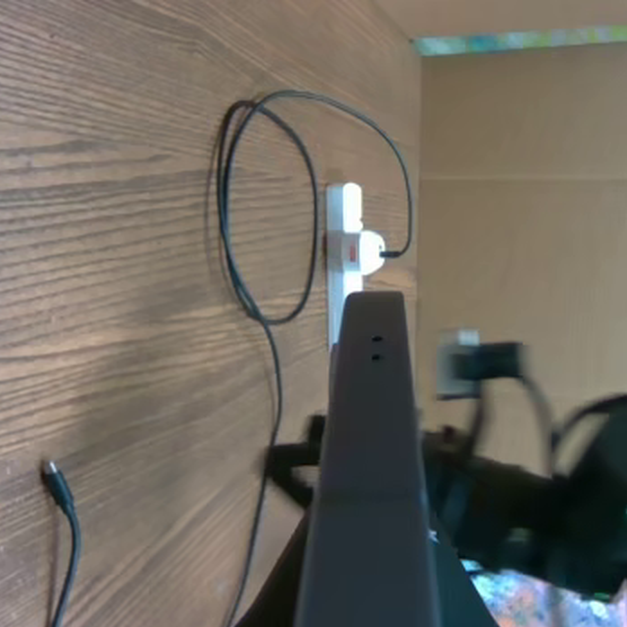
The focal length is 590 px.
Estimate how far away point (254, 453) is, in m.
0.575
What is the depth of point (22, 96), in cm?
31.4
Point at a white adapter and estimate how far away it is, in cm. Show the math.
Location: (356, 245)
Opposite edges: (327, 264), (381, 264)
Apparent span = 381 - 327 = 54 px
Actual span: about 6.4 cm
Depth = focal length * actual span / apparent span = 590 * 6.4 / 54 = 69.9 cm
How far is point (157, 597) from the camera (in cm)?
44.7
